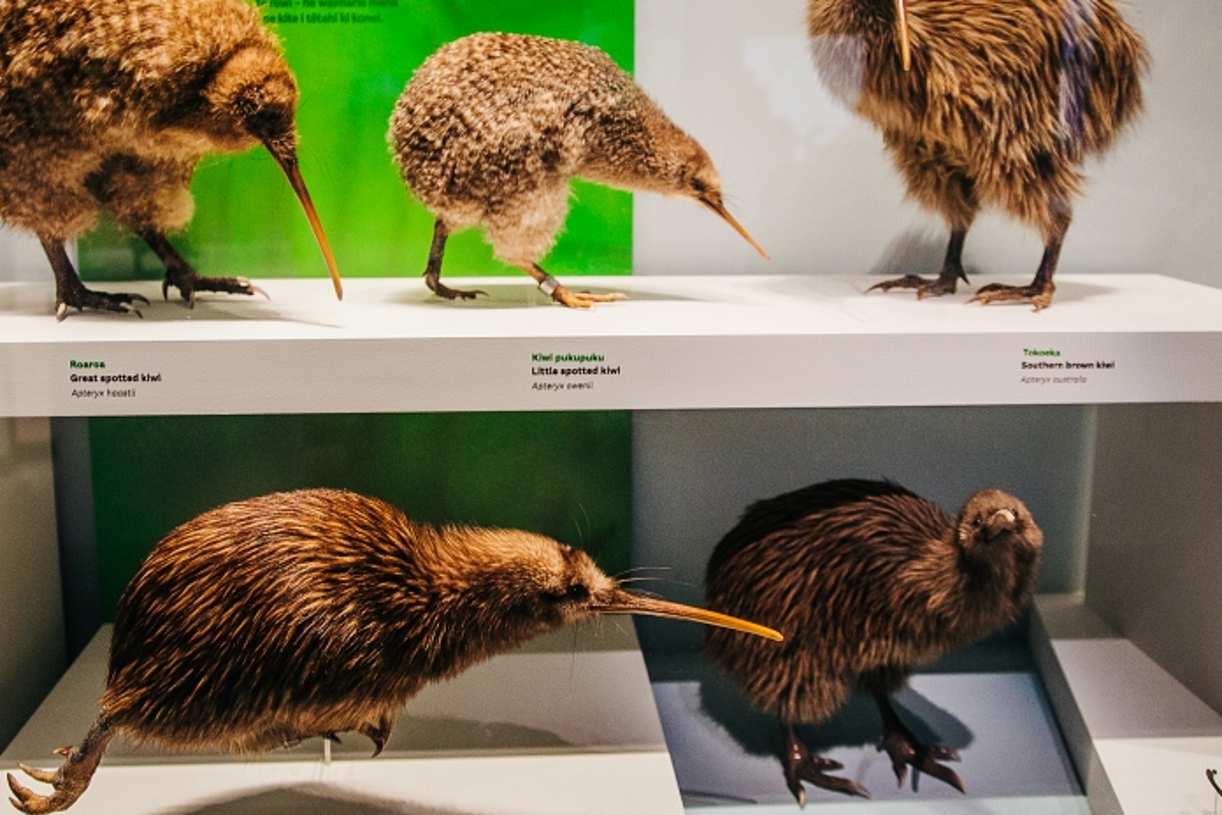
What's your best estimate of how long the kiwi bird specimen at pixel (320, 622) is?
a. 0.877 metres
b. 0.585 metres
b. 0.585 metres
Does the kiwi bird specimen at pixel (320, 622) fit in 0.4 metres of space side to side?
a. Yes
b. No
a. Yes
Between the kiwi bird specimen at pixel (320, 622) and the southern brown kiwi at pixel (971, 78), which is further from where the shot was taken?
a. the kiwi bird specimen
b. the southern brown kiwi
b. the southern brown kiwi
